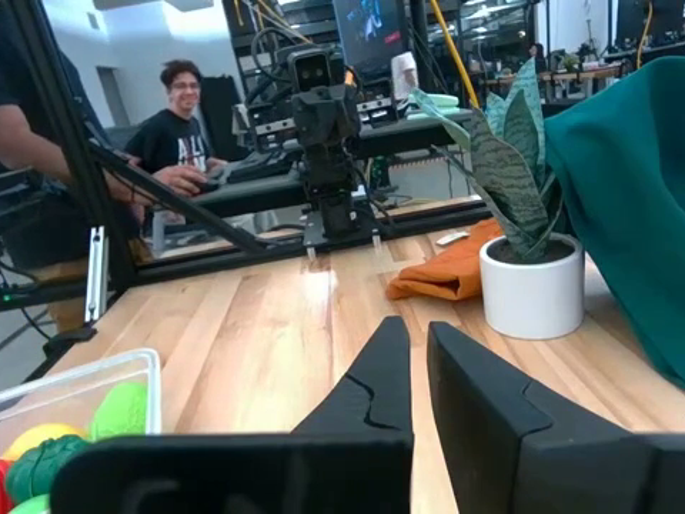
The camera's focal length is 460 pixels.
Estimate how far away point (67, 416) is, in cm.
37.4
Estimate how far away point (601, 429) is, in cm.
6.0
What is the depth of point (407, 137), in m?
1.07
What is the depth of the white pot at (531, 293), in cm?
41.8
